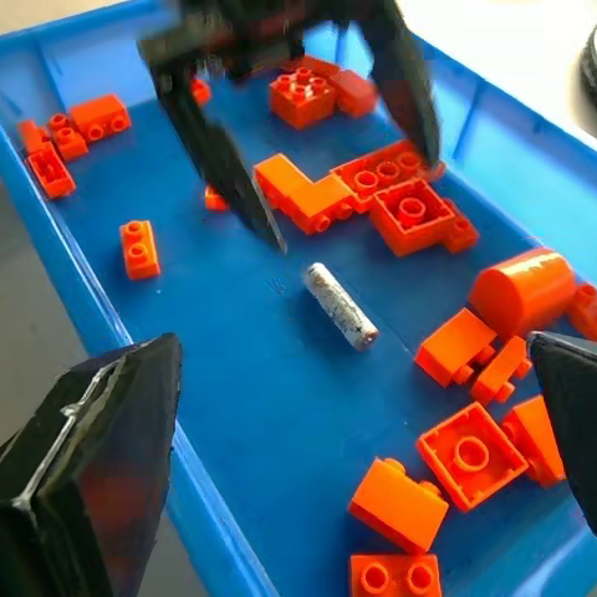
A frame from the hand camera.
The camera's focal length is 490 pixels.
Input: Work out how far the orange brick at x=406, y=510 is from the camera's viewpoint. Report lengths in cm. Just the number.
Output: 16.7
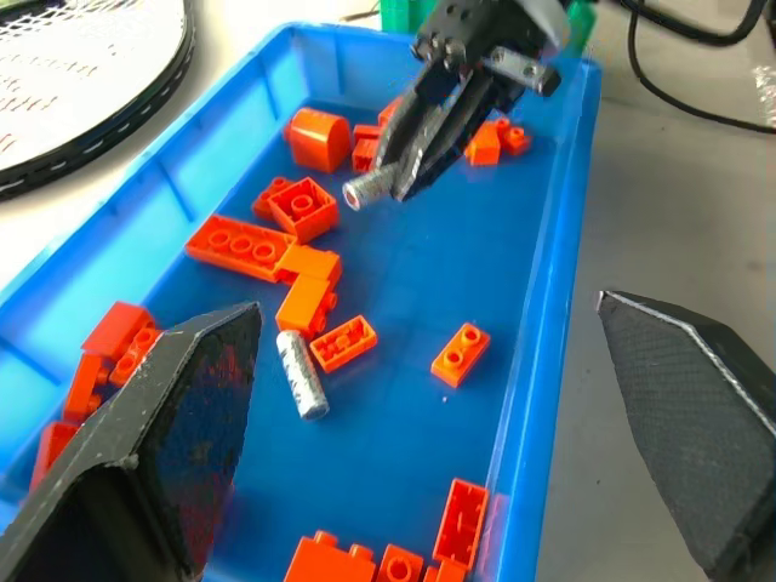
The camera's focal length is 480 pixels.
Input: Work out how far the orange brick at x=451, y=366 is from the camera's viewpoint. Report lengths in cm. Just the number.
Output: 22.4
